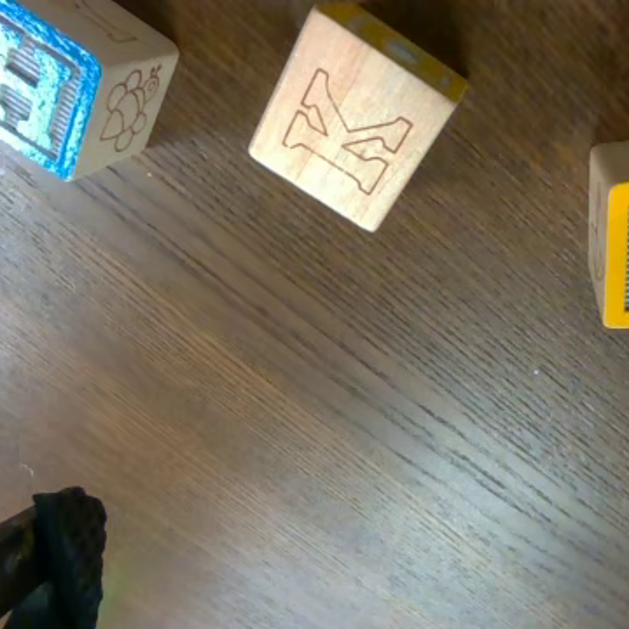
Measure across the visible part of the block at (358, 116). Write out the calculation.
True span ≈ 3.0 cm
Endpoints: (284, 69), (421, 157)
Apparent span = sqrt((421 - 284)^2 + (157 - 69)^2) = 163 px
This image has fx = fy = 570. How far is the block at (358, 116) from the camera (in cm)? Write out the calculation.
Depth = focal length * true span / apparent span = 570 * 3.0 / 163 = 10.5 cm
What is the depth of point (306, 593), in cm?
23.1
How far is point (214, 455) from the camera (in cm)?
20.1
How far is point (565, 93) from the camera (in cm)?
12.3
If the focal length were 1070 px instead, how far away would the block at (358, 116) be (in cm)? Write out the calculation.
Depth = focal length * true span / apparent span = 1070 * 3.0 / 163 = 19.7 cm
